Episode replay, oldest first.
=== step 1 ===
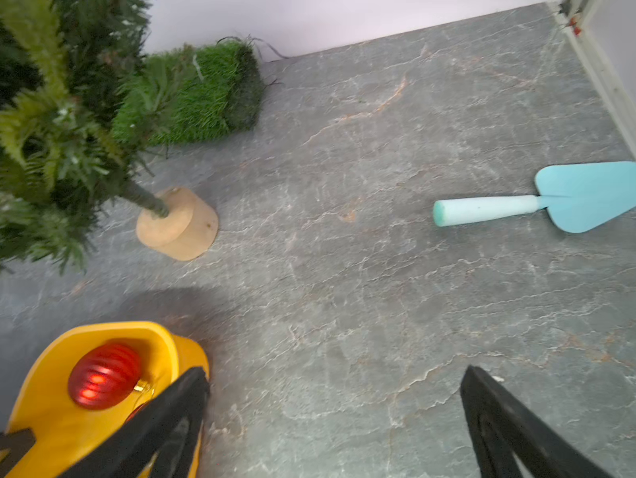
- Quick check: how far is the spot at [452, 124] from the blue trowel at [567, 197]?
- 14.9 cm
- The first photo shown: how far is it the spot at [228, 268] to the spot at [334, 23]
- 39.5 cm
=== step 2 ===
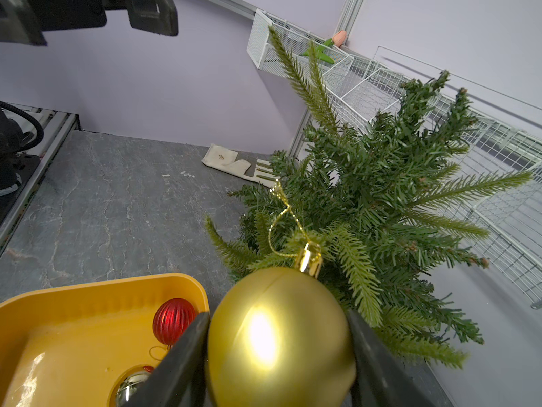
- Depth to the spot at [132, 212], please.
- 48.8 cm
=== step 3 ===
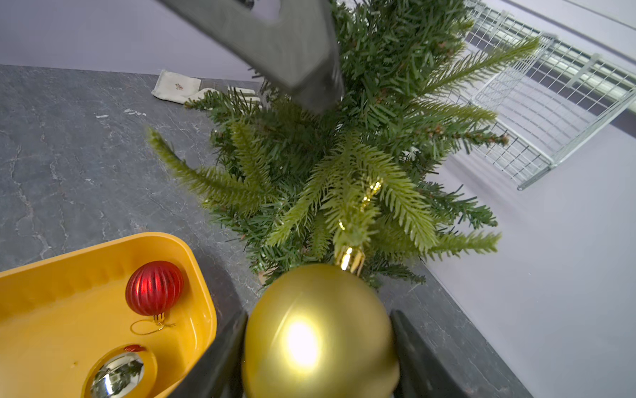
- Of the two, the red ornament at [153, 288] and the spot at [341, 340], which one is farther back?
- the red ornament at [153, 288]
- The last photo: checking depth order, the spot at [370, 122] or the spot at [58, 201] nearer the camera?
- the spot at [370, 122]
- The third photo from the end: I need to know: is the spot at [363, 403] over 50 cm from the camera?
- nope
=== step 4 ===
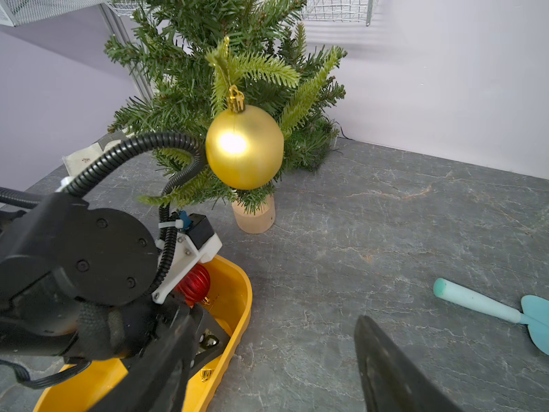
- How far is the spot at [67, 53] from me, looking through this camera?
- 60.5 cm
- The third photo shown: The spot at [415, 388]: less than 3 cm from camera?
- nope
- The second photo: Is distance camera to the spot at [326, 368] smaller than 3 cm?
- nope
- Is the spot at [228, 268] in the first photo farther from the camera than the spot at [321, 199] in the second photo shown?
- yep
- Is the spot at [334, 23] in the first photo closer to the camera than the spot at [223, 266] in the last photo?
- nope
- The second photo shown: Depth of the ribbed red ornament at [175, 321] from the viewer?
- 32.1 cm
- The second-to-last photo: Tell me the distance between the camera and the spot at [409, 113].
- 18.8 cm
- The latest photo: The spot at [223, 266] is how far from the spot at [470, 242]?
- 41.2 cm
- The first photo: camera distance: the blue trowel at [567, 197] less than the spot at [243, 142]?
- yep
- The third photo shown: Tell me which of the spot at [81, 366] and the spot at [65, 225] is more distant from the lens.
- the spot at [65, 225]
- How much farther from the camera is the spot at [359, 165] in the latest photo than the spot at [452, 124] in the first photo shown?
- 20.3 cm
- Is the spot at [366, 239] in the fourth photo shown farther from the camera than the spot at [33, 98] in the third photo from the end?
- nope
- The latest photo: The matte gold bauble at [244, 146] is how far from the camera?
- 15.0 cm
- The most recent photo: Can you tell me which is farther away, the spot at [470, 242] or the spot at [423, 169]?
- the spot at [423, 169]
